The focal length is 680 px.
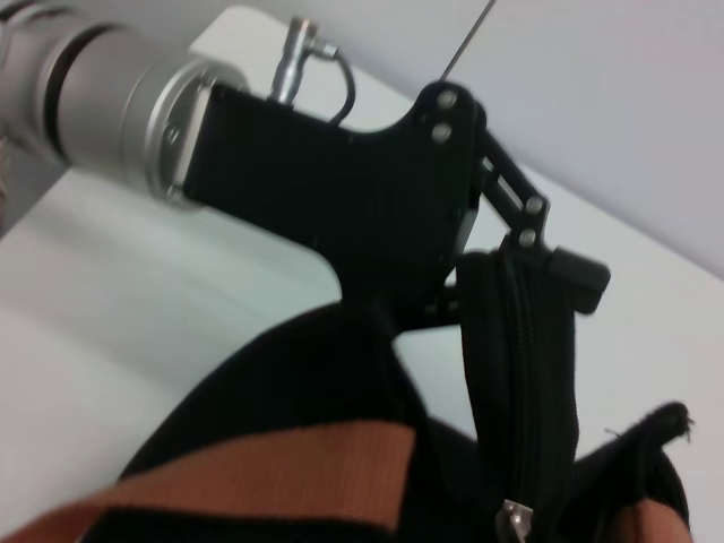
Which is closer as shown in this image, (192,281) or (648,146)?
(192,281)

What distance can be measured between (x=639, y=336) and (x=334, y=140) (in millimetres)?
423

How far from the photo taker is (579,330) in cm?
51.6

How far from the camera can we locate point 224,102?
0.203 m

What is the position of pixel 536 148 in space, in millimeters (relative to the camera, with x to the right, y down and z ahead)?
(155, -116, 641)

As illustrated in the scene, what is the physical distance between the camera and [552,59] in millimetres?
584

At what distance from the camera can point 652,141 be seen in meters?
0.610

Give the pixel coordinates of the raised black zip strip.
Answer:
(527, 372)

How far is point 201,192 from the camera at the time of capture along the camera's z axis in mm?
209

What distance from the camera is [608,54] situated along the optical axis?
0.570 metres

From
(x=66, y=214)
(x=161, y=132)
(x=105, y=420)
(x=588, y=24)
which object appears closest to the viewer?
(x=161, y=132)

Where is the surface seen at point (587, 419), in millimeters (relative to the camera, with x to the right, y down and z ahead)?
(146, 98, 462)

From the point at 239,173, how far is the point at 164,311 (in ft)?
0.602

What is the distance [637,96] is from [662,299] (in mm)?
174

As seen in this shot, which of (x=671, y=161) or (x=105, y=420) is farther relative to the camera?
(x=671, y=161)

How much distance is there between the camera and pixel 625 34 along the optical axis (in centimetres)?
55.6

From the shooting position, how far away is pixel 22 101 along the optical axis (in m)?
0.209

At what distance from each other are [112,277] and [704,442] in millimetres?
422
